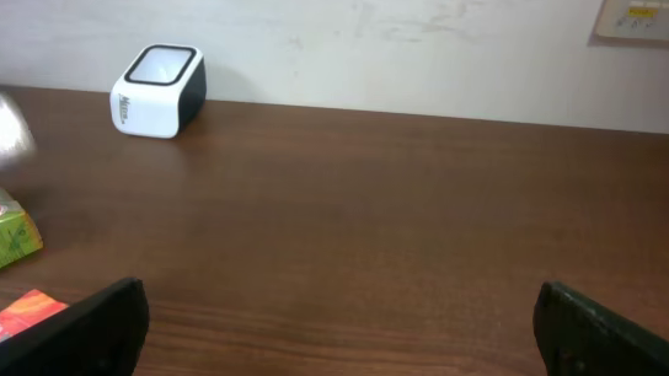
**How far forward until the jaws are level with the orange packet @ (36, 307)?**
Looks like 113 millimeters.

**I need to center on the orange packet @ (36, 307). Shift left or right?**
I'm going with left.

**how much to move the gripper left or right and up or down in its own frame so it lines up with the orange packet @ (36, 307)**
It's 192 millimeters left and 122 millimeters down.

